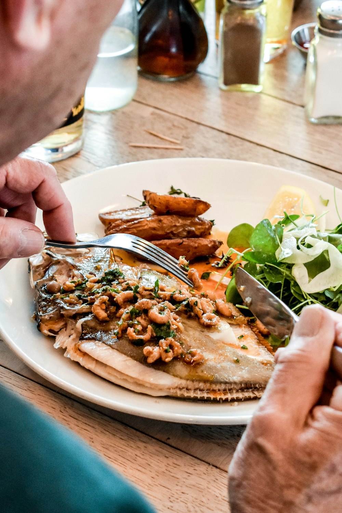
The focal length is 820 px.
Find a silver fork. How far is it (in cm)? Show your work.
Location: (134, 249)
Edge pixels: (46, 239), (192, 281)
Size in pixels = sqrt((192 - 46)^2 + (281 - 239)^2) = 152 px
Physical size: about 12.0 cm
Distance = focal length * physical size / size in pixels = 820 * 12.0 / 152 = 64.7 cm
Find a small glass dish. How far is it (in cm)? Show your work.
Location: (303, 37)
Edge pixels: (301, 54), (307, 23)
Size in pixels = sqrt((307 - 301)^2 + (54 - 23)^2) = 32 px
Physical size: about 3.7 cm
Distance = focal length * physical size / size in pixels = 820 * 3.7 / 32 = 94.8 cm
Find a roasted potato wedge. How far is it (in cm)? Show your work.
Location: (164, 227)
Edge pixels: (106, 228), (211, 226)
Size in pixels = sqrt((211 - 106)^2 + (228 - 226)^2) = 105 px
Physical size: about 9.0 cm
Distance = focal length * physical size / size in pixels = 820 * 9.0 / 105 = 70.3 cm
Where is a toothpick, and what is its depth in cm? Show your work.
Location: (155, 146)
Edge pixels: (129, 144), (183, 148)
Size in pixels = sqrt((183 - 129)^2 + (148 - 144)^2) = 54 px
Physical size: about 5.6 cm
Distance = focal length * physical size / size in pixels = 820 * 5.6 / 54 = 85.0 cm
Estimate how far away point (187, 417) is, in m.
0.545
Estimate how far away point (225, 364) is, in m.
0.583
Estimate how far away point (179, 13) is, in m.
0.873
